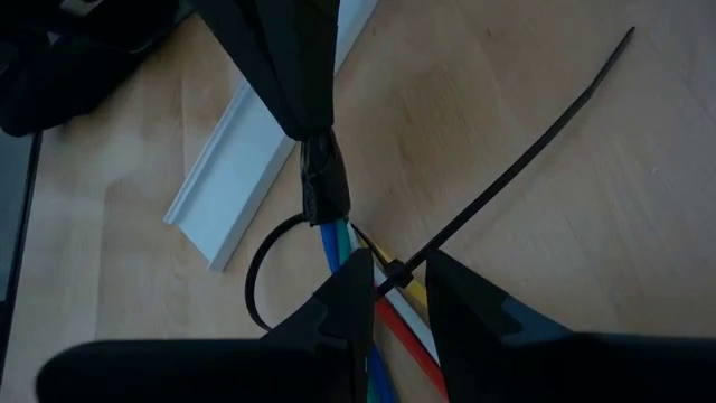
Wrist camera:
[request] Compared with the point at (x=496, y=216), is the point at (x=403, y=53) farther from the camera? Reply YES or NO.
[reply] YES.
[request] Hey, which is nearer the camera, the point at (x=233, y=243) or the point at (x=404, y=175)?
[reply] The point at (x=404, y=175).
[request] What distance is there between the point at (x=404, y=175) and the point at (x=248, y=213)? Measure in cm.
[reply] 8.1 cm.
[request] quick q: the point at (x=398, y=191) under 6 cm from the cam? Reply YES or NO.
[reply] NO.
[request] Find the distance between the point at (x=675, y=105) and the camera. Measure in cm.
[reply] 11.0 cm.
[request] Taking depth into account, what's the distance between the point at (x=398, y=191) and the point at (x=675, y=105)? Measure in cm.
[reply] 9.2 cm.
